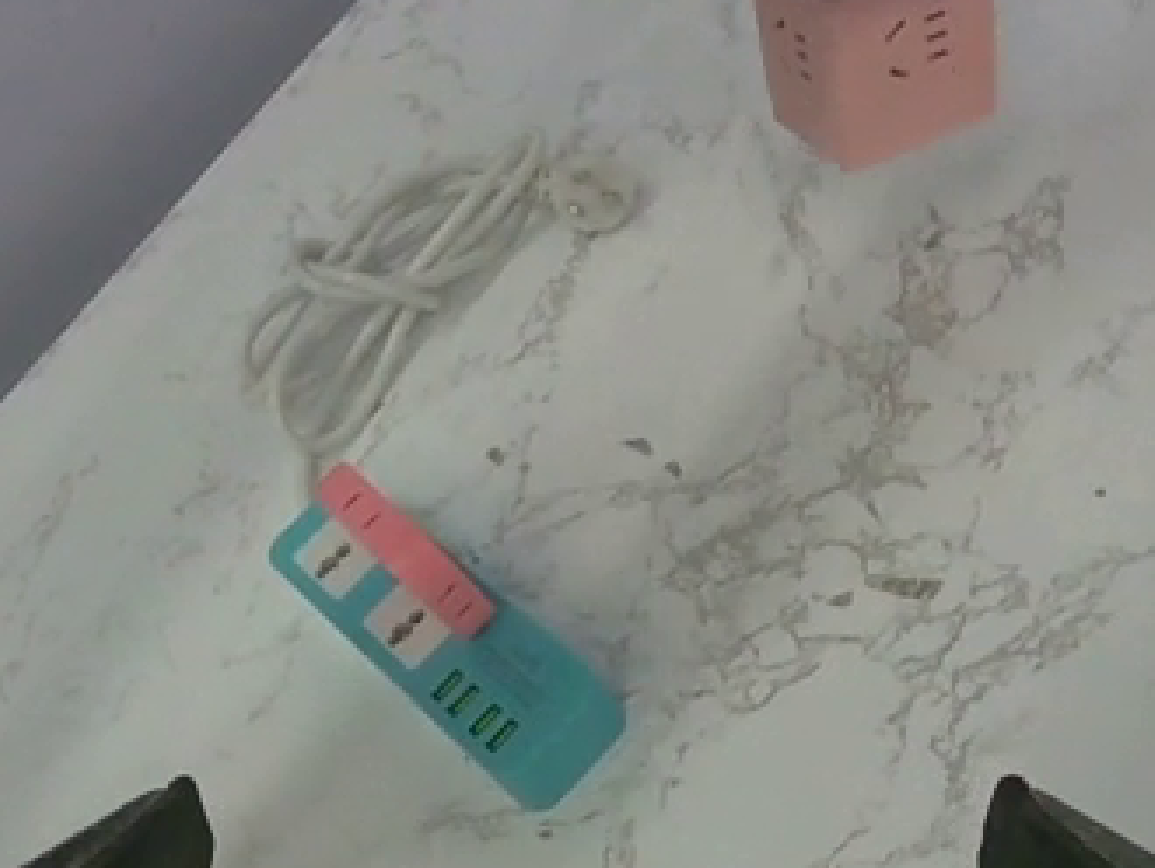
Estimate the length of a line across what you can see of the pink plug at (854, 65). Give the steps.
Real size ≈ 7.6 cm
Endpoints: (767, 89), (997, 26)
Size in pixels = sqrt((997 - 767)^2 + (89 - 26)^2) = 238 px
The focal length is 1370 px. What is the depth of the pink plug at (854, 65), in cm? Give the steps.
Distance = focal length * real size / size in pixels = 1370 * 7.6 / 238 = 43.7 cm
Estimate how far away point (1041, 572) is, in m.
0.450
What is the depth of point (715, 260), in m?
0.569
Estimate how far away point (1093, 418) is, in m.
0.471
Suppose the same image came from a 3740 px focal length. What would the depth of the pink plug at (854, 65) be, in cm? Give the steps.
Distance = focal length * real size / size in pixels = 3740 * 7.6 / 238 = 119.4 cm
